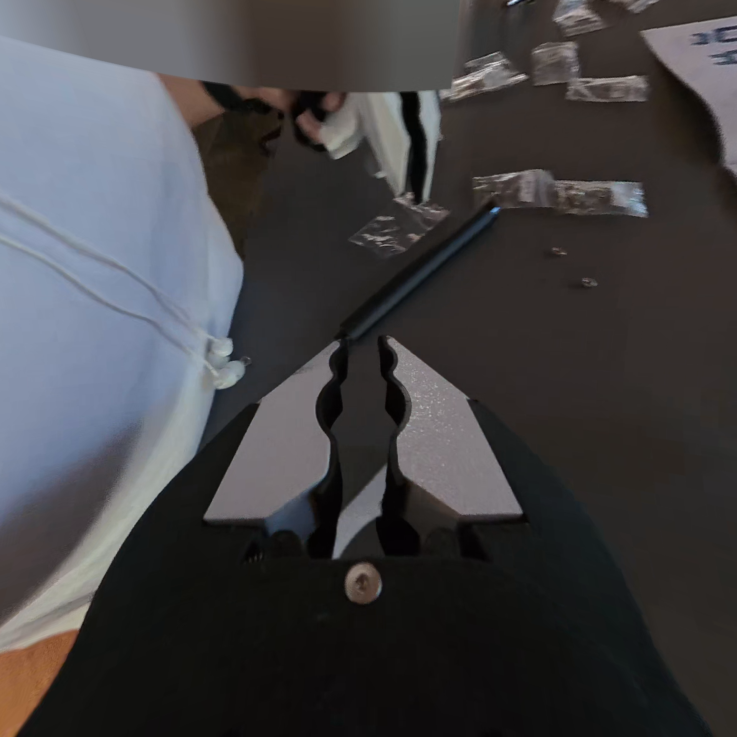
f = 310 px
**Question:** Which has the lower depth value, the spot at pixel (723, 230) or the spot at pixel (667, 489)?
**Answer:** The spot at pixel (667, 489).

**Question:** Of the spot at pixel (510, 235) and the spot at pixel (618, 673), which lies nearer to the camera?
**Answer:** The spot at pixel (618, 673).

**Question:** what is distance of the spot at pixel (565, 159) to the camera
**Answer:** 26.1 cm.

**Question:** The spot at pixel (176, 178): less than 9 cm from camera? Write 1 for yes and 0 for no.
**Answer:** 0

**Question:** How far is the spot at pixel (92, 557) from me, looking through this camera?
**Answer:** 15.4 cm.

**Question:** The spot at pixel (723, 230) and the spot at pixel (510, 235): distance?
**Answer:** 14.0 cm.

